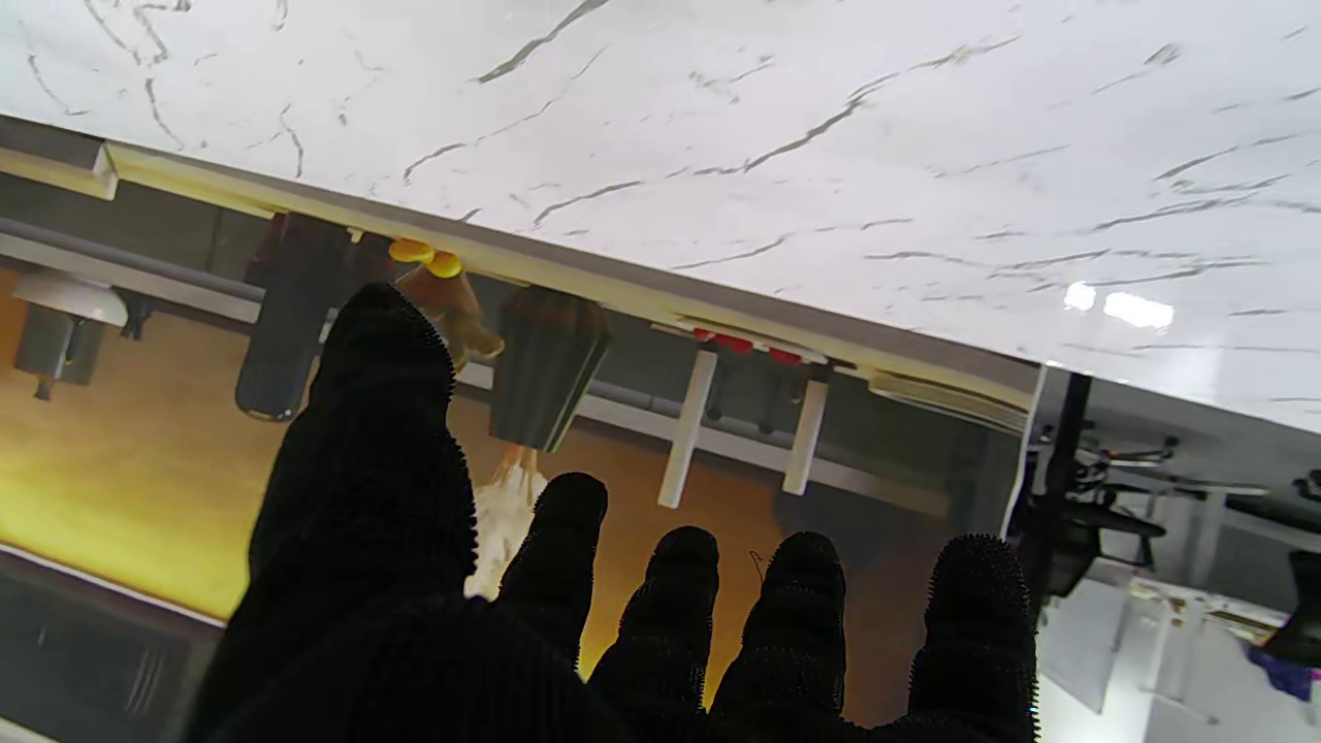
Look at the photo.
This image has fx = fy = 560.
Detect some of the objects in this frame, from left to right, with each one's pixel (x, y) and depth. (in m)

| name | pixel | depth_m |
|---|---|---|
| plush toy with yellow feet | [439, 286] | 0.674 |
| black cylindrical object | [556, 342] | 0.656 |

